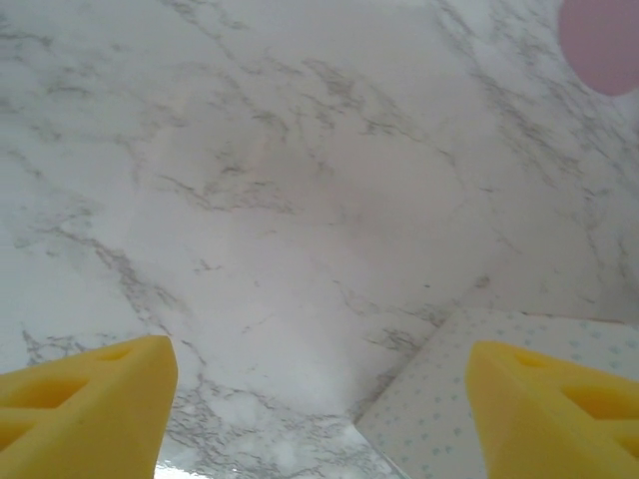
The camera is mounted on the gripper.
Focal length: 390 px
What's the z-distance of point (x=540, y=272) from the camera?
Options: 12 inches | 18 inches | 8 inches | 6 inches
12 inches
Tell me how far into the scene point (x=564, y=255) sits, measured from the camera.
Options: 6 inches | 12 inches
12 inches
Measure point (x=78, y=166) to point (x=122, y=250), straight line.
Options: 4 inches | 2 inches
2 inches
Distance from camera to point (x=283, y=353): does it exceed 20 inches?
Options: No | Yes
No
